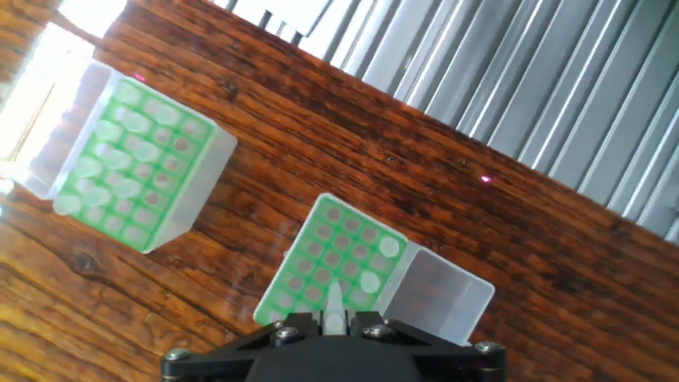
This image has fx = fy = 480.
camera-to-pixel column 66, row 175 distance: 39.6cm
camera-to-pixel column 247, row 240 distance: 53.8cm
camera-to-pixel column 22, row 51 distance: 52.6cm
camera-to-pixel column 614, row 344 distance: 55.7cm
